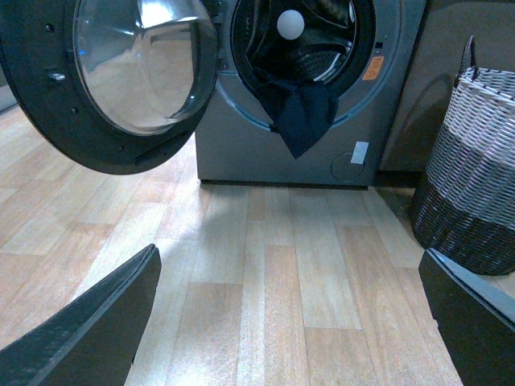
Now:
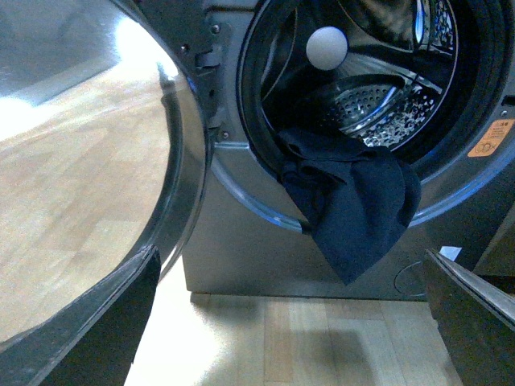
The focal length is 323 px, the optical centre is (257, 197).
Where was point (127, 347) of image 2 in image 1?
on the gripper
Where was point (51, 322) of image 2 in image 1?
on the gripper
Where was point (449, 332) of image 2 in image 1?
on the gripper
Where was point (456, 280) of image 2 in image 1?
on the gripper
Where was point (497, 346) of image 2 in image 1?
on the gripper
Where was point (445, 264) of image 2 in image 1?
on the gripper
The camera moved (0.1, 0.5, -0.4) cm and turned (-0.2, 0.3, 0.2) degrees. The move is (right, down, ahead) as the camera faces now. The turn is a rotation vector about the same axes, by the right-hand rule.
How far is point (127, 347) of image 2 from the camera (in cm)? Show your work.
Same point in image 1: it moves with the camera, so can't triangulate
Depth ≈ 8.2 cm
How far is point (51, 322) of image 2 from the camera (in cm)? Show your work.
Same point in image 1: it moves with the camera, so can't triangulate
Depth ≈ 6.5 cm
